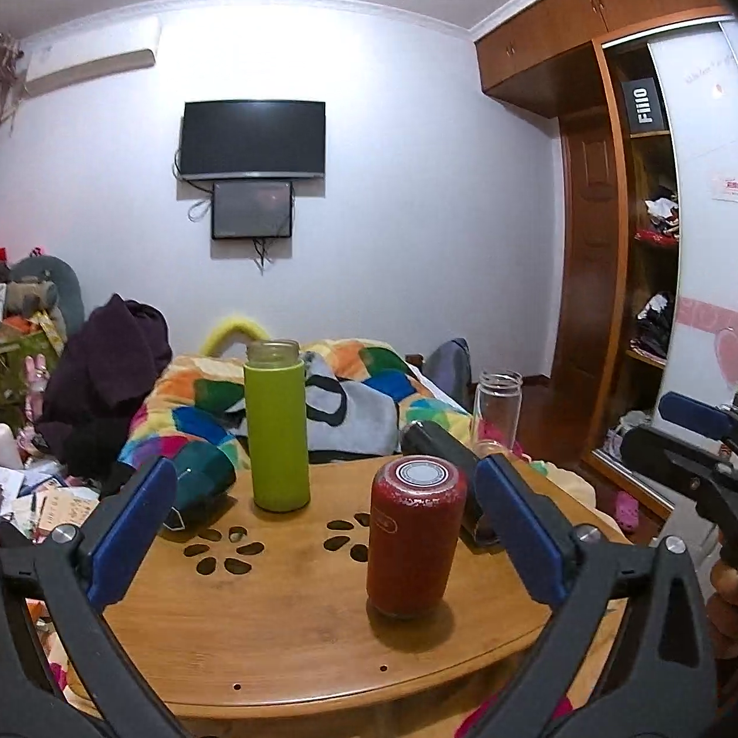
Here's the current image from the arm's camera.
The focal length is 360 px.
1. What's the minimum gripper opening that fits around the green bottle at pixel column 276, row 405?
About 5.9 centimeters.
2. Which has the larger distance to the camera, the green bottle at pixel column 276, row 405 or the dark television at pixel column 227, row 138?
The dark television.
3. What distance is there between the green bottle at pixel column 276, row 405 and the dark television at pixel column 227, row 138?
About 170.1 centimeters.
